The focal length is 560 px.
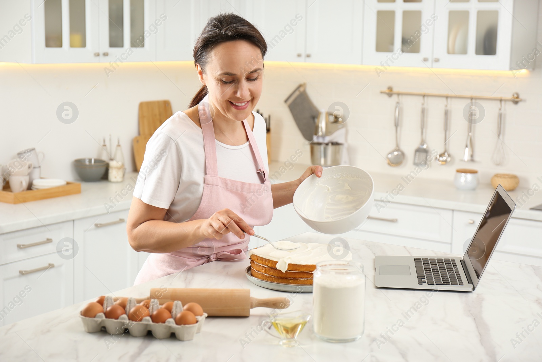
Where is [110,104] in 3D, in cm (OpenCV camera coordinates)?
(-98, -46, 339)

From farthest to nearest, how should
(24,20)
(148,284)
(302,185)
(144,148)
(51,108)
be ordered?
(144,148)
(51,108)
(24,20)
(302,185)
(148,284)

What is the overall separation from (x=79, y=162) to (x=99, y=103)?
384 mm

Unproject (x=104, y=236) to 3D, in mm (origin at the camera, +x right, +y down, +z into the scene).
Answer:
(-841, 281, 2809)

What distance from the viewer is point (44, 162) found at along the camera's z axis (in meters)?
3.06

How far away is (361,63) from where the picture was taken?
3.26 meters

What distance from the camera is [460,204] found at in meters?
2.84

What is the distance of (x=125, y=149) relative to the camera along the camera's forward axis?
11.6ft

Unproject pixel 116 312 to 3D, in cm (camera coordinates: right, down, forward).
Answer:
(-31, 26, 110)

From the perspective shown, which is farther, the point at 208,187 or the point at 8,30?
the point at 8,30

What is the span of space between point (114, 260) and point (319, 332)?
1990 mm

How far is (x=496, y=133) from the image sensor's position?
3.21 metres

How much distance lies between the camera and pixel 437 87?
132 inches

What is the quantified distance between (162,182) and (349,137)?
237 cm

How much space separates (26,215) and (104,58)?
0.93 meters

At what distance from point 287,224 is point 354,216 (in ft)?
6.38

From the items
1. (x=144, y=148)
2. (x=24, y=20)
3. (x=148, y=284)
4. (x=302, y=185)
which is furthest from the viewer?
(x=144, y=148)

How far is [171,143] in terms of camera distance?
1.57 meters

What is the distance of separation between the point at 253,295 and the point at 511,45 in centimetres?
219

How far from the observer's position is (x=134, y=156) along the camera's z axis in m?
3.58

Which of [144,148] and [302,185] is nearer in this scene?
[302,185]

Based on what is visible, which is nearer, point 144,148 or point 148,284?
point 148,284

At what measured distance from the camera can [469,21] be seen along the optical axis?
2924 mm
